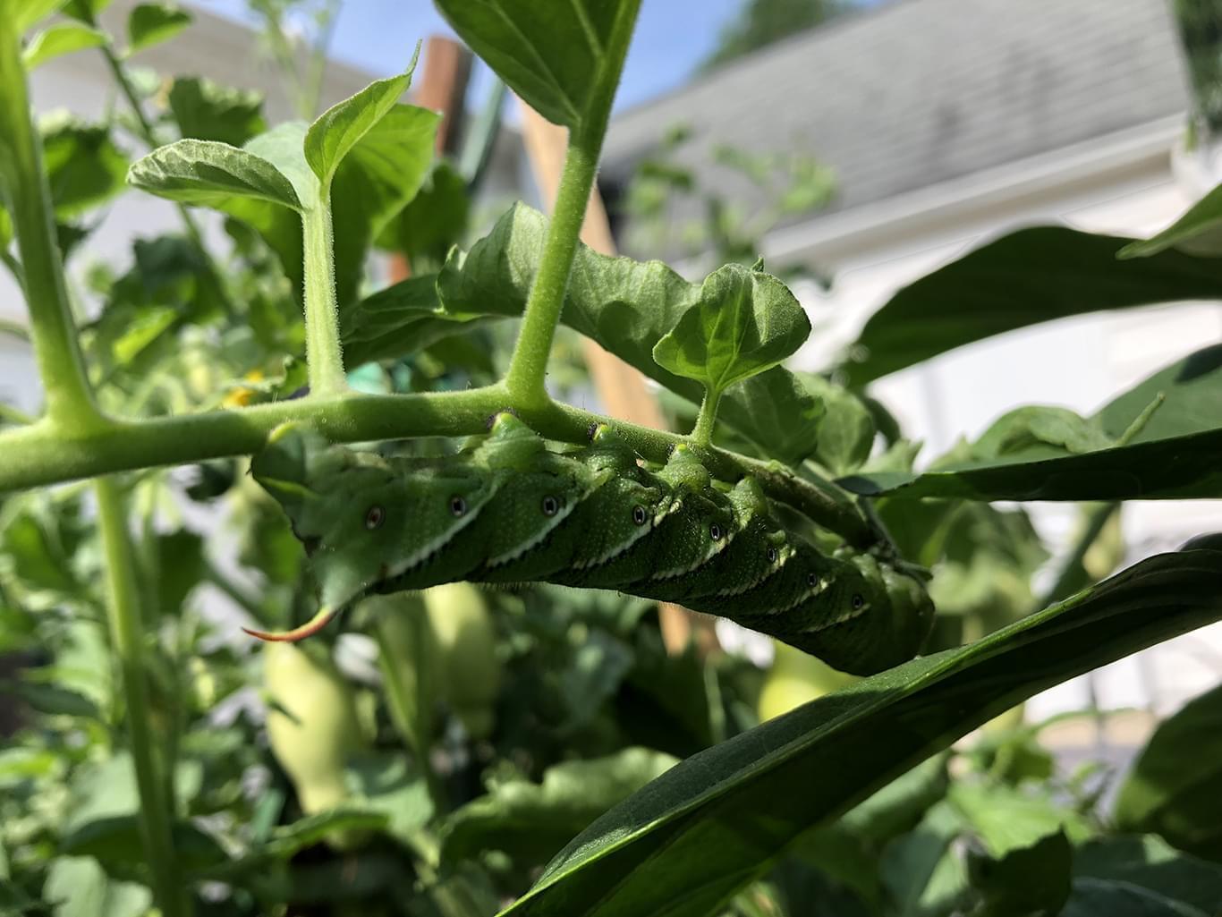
Prompt: Estimate how far from the lens the caterpillar body segment is. Roughly is fine.
Response: 197 mm

Prompt: Let me know the depth of the green leaf at pixel (624,322). Roughly is fine.
Response: 194 mm

